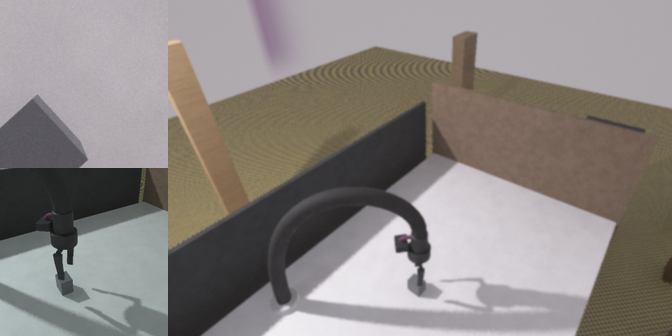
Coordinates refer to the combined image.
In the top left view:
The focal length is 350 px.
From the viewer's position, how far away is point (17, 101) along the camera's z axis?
0.680ft

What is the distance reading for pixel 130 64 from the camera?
213mm

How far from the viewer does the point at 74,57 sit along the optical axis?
21.0 cm

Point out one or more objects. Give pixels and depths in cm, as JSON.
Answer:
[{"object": "block", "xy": [22, 162], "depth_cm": 15.8}]

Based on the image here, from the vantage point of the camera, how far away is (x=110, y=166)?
213 mm

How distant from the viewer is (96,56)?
8.31 inches

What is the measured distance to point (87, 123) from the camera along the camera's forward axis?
8.31 inches
